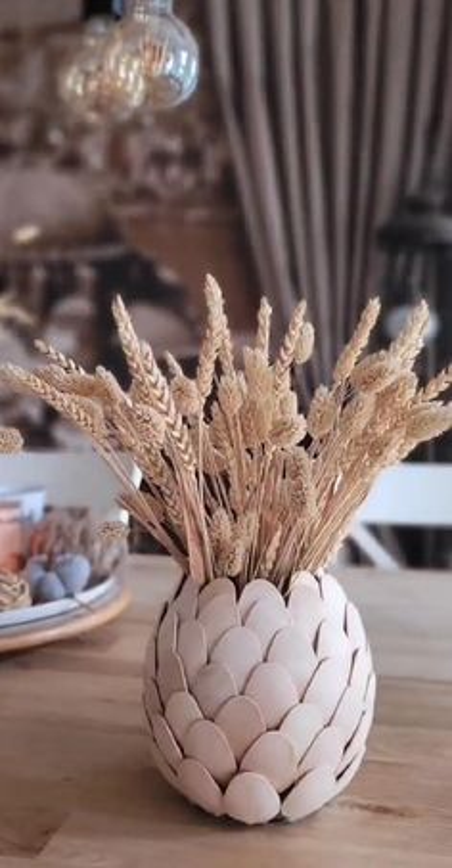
- Is the hanging light fixture near column 94, row 79 out past 1 m from the camera? (Y/N)
- Y
- From this vantage point, how far off is the dried grass spike near column 357, row 342 (m)?
- Along the camera's viewing axis, the dried grass spike near column 357, row 342 is 1.18 m out.
- Quick one: depth of the spot at pixel column 313, row 6 (m)?
- Relative to the camera, the spot at pixel column 313, row 6 sits at a depth of 3.23 m.
- So how far away from us is the white vase in this picture (m)?
- In camera coordinates, the white vase has a depth of 1.16 m.
- need distance the hanging light fixture near column 94, row 79 to the spot at pixel column 313, row 6
In m, please.
- Straight-line distance, the hanging light fixture near column 94, row 79 to the spot at pixel column 313, row 6: 0.91 m.
- From the camera's point of view, is the spot at pixel column 372, row 133 more than 2.1 m away? (Y/N)
- Y
- How far away does the spot at pixel column 85, row 711 sit from the point where this was shot (m)?
- The spot at pixel column 85, row 711 appears at a camera distance of 1.43 m.
